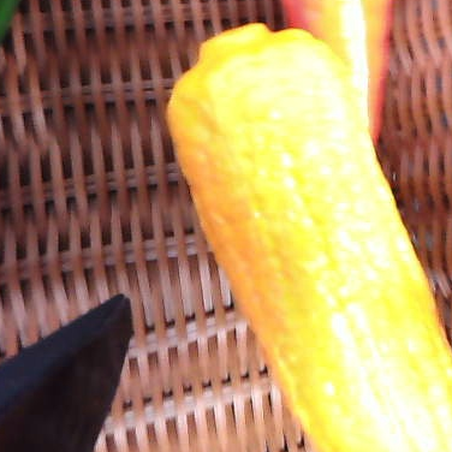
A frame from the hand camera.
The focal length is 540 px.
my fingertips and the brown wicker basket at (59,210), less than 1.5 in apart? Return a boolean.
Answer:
False
